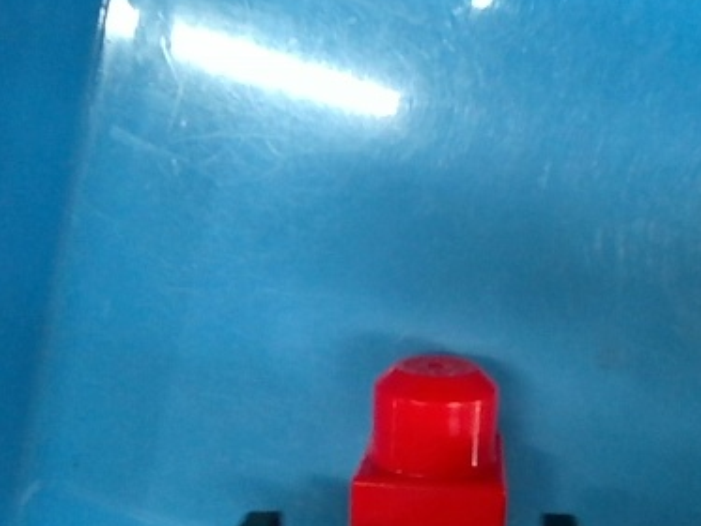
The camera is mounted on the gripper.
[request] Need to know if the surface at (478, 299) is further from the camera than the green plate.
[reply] Not visible
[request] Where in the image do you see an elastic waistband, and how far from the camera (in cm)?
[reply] No elastic waistband in view
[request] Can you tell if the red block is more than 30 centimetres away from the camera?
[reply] Nope
